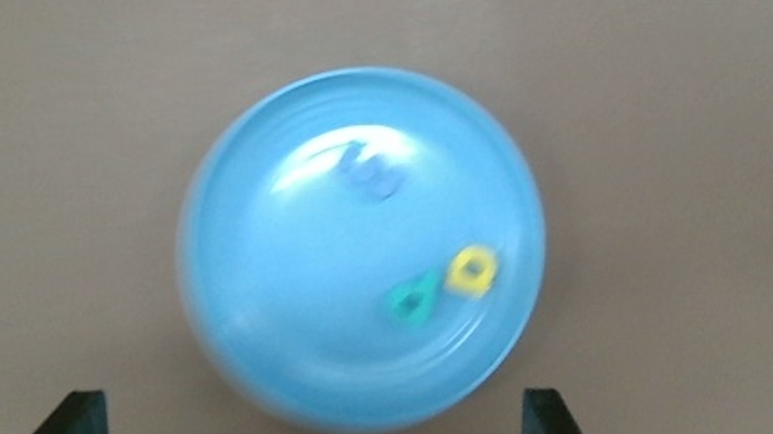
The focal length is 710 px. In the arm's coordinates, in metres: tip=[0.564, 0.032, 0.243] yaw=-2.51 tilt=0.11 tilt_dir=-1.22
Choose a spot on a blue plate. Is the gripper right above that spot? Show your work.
Blue plate: at (302, 295)
Going straight down, the gripper lands at: (332, 253)
Gap right in the image: about -0.017 m
Gap up in the image: about -0.023 m
Image right, in the arm's axes = (cos(yaw), sin(yaw)) = (cos(-2.51), sin(-2.51)) = (-0.807, -0.590)
Image up, in the arm's axes = (-sin(yaw), cos(yaw)) = (0.590, -0.807)
Move = gap right * image right + gap up * image up = -0.017 * (-0.807, -0.590) + (-0.023) * (0.590, -0.807) = (0.000, 0.029) m
Target = tip + move = (0.564, 0.032) + (0.000, 0.029) = (0.564, 0.061) m
Length of the move = sqrt(0.000^2 + 0.029^2) = 0.029 m
Lined up (within 0.02 m)? 0.029 >= 0.02, so no
